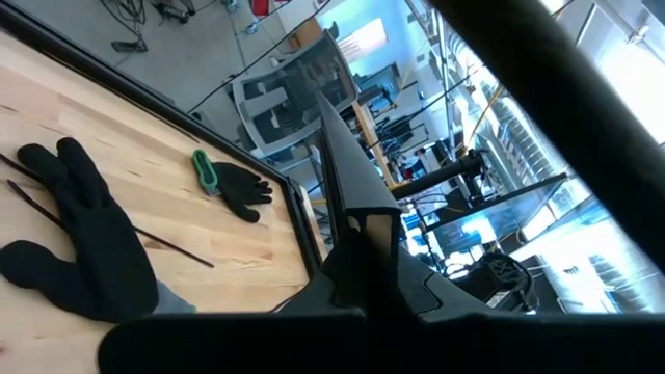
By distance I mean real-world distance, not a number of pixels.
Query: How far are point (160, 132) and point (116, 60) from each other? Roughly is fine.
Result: 1.8 m.
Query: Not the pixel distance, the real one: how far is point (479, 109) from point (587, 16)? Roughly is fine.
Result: 1.7 m.
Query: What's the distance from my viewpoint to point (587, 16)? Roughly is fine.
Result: 2.9 m.
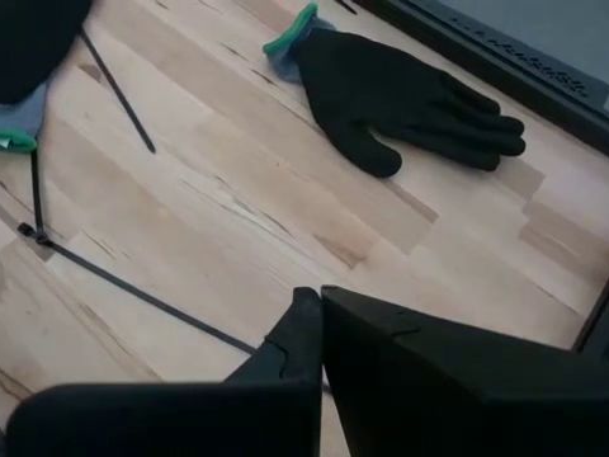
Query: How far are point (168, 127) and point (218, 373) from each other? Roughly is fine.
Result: 0.2 m.
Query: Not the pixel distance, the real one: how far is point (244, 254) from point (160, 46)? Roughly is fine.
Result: 0.2 m.
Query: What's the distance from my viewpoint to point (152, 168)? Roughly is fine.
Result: 0.3 m.
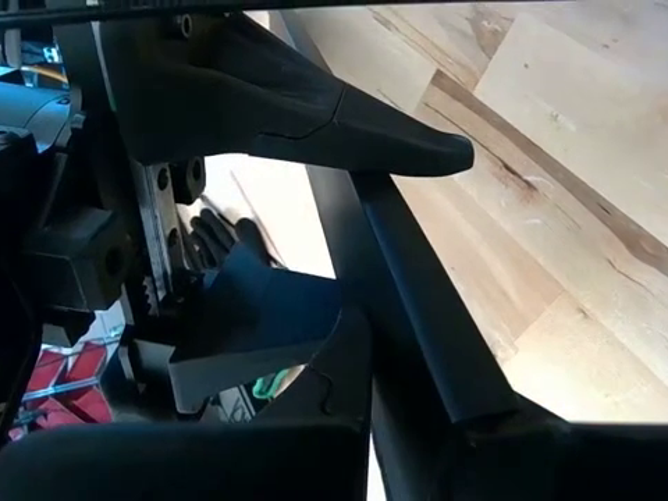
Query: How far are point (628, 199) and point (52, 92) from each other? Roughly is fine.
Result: 0.2 m.
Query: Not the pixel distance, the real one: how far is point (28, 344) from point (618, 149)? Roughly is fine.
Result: 0.2 m.
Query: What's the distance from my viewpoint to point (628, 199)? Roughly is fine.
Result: 0.2 m.
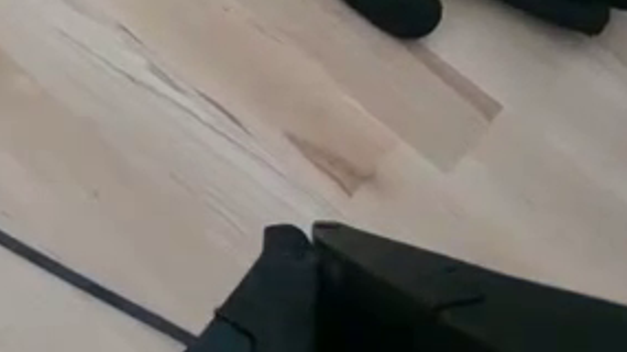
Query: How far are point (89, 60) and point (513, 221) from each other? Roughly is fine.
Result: 0.2 m.
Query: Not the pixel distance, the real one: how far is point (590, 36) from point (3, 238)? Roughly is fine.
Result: 0.3 m.
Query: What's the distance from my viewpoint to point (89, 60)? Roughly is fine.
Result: 0.3 m.
